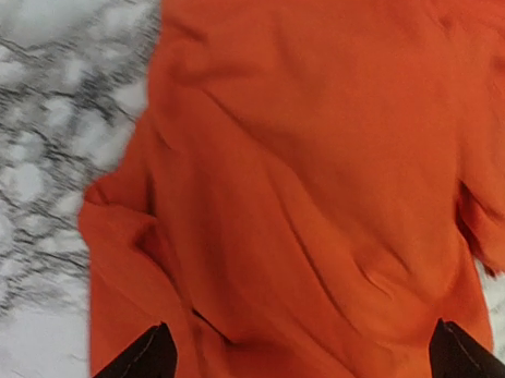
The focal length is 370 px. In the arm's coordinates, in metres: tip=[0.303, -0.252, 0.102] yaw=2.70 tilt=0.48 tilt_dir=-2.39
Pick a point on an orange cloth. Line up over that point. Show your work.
Orange cloth: at (359, 37)
Spot straight below the gripper: (272, 271)
Offset right in the picture ≈ 0.042 m
Offset up in the picture ≈ 0.110 m
Picture right, in the arm's axes = (cos(yaw), sin(yaw)) = (cos(2.70), sin(2.70)) = (-0.904, 0.427)
Picture up, in the arm's axes = (-sin(yaw), cos(yaw)) = (-0.427, -0.904)
Move = offset right × picture right + offset up × picture up = 0.042 × (-0.904, 0.427) + 0.110 × (-0.427, -0.904) = (-0.085, -0.082) m
Goal = tip + move = (0.303, -0.252) + (-0.085, -0.082) = (0.218, -0.334) m
Distance to move = √((-0.085)² + (-0.082)²) = 0.118 m
Lined up before the move (within 0.02 m)? 0.118 ≥ 0.02, so no
